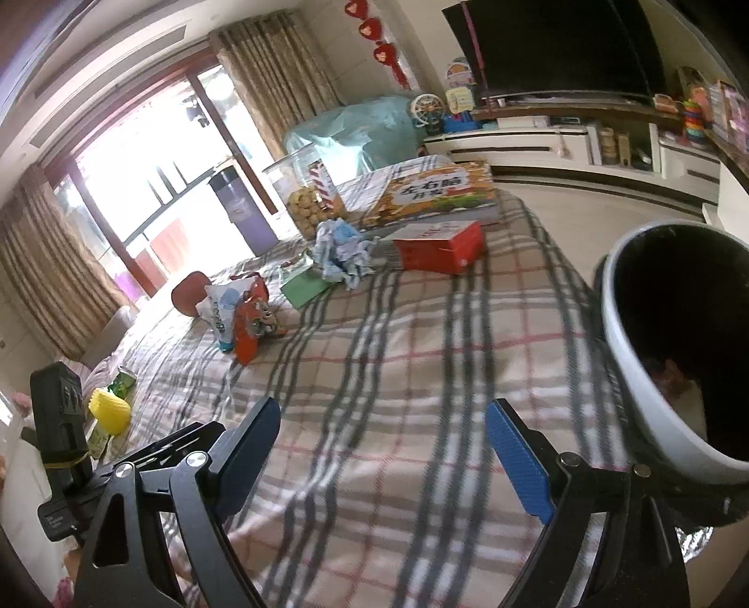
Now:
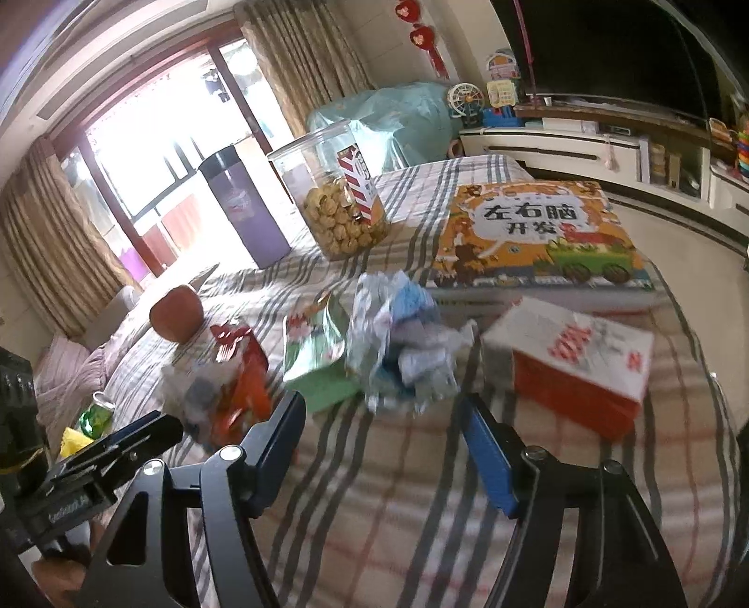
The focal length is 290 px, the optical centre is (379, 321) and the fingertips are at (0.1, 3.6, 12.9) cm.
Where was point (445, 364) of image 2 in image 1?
[362, 253]
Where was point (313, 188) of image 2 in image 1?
[293, 191]
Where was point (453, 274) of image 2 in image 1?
[375, 224]
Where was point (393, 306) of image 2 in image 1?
[335, 232]
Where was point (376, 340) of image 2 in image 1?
[325, 244]
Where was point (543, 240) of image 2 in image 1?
[432, 198]
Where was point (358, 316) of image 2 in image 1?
[317, 238]
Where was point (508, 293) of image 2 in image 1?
[401, 224]
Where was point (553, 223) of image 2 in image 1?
[443, 188]
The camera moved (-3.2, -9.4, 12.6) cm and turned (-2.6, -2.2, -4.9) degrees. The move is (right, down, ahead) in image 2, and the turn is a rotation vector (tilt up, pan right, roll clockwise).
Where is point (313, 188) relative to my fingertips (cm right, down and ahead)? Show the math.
Match in image 1: (293, 191)
Lens distortion: too large to triangulate
Estimated depth ≈ 28.0 cm
Right of the camera ≈ -7.0 cm
Down from the camera ≈ -14.2 cm
From the fingertips = (right, down, depth) − fingertips = (-7.0, -14.2, 28.0) − (0.1, 3.6, 12.9) = (-7.1, -17.8, 15.1) cm
If I closed now, would that point be between the fingertips? no
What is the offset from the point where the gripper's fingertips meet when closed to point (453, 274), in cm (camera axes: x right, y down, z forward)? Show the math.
Match in image 1: (375, 224)
Lens distortion: too large to triangulate
Estimated depth ≈ 18.7 cm
Right of the camera ≈ 5.0 cm
Down from the camera ≈ -3.2 cm
From the fingertips = (right, down, depth) − fingertips = (5.0, -3.2, 18.7) − (0.1, 3.6, 12.9) = (4.9, -6.8, 5.8) cm
If I closed now, would that point be between the fingertips? no
